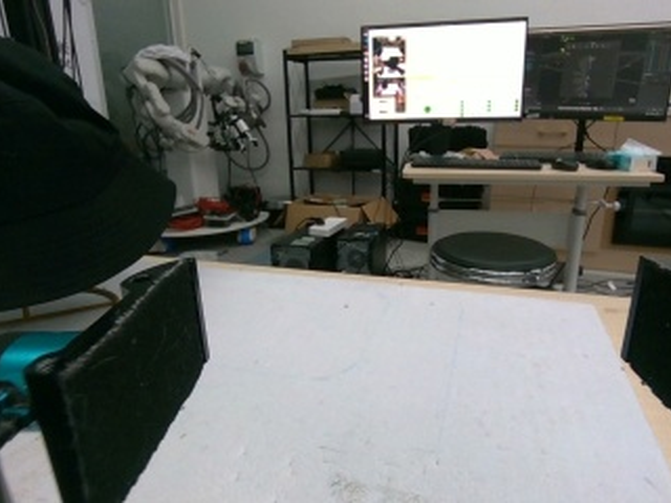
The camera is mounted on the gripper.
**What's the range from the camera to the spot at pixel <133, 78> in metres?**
2.703 meters

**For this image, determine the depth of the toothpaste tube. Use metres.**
I can't see the toothpaste tube here.

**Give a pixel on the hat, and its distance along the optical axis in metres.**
<19, 179>, 0.359 meters

